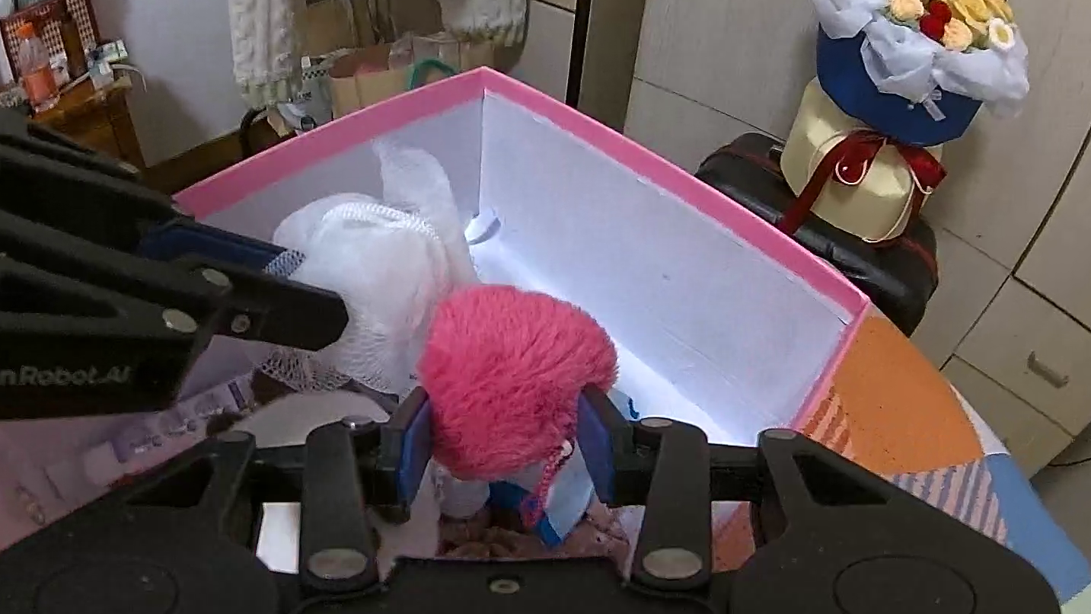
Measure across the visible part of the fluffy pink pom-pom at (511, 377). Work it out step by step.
Physical size ≈ 5.2 cm
Edges: (428, 393), (616, 358)
Size in pixels = sqrt((616 - 428)^2 + (393 - 358)^2) = 191 px
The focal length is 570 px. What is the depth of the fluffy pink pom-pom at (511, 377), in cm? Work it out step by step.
Depth = focal length * physical size / size in pixels = 570 * 5.2 / 191 = 15.5 cm
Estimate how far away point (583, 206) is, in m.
0.262
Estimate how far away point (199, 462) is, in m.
0.079
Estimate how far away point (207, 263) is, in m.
0.120
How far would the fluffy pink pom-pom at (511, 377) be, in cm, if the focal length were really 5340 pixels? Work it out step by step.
Depth = focal length * physical size / size in pixels = 5340 * 5.2 / 191 = 145.4 cm
